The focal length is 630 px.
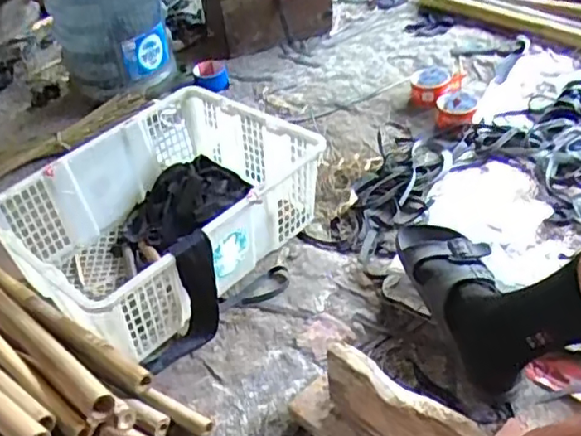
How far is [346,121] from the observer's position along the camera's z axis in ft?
4.550

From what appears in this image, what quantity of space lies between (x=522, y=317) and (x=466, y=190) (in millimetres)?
431

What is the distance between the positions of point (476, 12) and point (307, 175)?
0.906 m

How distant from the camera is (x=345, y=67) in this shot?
5.196 feet

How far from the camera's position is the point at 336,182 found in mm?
1207

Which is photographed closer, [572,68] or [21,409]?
[21,409]

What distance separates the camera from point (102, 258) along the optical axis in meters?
1.092

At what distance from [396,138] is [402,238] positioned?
38.7 centimetres

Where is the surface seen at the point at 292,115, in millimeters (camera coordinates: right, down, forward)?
(3, -228, 1421)

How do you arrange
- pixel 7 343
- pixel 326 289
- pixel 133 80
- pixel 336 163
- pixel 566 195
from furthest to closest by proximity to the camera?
pixel 133 80, pixel 336 163, pixel 566 195, pixel 326 289, pixel 7 343

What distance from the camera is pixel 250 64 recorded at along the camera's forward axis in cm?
160.1

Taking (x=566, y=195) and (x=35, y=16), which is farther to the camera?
(x=35, y=16)

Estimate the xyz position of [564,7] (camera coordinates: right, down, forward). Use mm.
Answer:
(646, -499, 1559)

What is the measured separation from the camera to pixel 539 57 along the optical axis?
1.446 metres

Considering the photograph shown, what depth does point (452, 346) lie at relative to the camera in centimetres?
88.8

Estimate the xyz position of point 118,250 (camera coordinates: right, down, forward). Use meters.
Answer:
(-0.302, 0.057, 1.092)

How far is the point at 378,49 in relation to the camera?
5.364 ft

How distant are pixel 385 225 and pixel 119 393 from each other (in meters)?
0.526

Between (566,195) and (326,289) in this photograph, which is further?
(566,195)

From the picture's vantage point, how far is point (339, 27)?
1.780 m

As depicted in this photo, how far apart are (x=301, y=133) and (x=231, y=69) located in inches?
21.63

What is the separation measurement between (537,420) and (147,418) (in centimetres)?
48.5

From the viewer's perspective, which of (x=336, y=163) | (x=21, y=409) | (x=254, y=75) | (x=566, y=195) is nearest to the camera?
(x=21, y=409)
